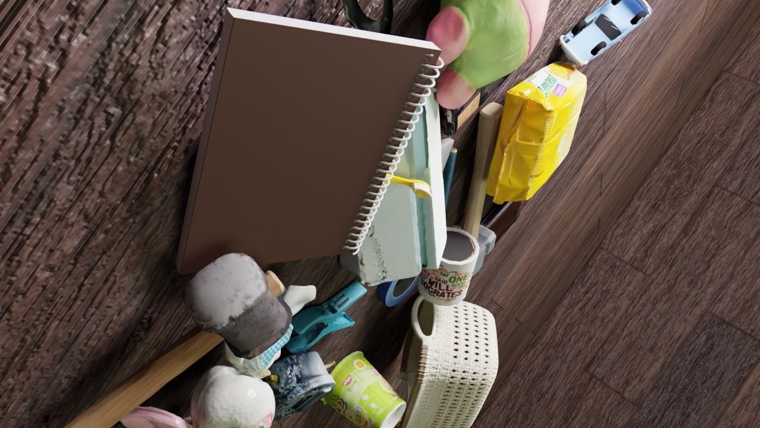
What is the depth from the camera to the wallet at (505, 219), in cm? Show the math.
Edges: (523, 202), (494, 233)
Actual size parallel to the image plane ≈ 8.0 cm
Size in the image = √((523 - 494)² + (233 - 202)²) = 42 px
Focal length ≈ 540 px
Distance = focal length × actual size / size in the image = 540 × 8.0 / 42 = 102.9 cm
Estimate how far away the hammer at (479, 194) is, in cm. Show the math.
Edges: (486, 105), (476, 273)
Actual size parallel to the image plane ≈ 25.7 cm
Size in the image = √((486 - 476)² + (273 - 105)²) = 168 px
Distance = focal length × actual size / size in the image = 540 × 25.7 / 168 = 82.6 cm
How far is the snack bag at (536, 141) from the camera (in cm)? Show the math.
Edges: (554, 62), (516, 201)
Actual size parallel to the image plane ≈ 20.6 cm
Size in the image = √((554 - 516)² + (201 - 62)²) = 144 px
Distance = focal length × actual size / size in the image = 540 × 20.6 / 144 = 77.2 cm
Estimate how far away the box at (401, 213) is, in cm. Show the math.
Edges: (438, 103), (359, 277)
Actual size parallel to the image plane ≈ 19.6 cm
Size in the image = √((438 - 359)² + (277 - 103)²) = 191 px
Distance = focal length × actual size / size in the image = 540 × 19.6 / 191 = 55.4 cm
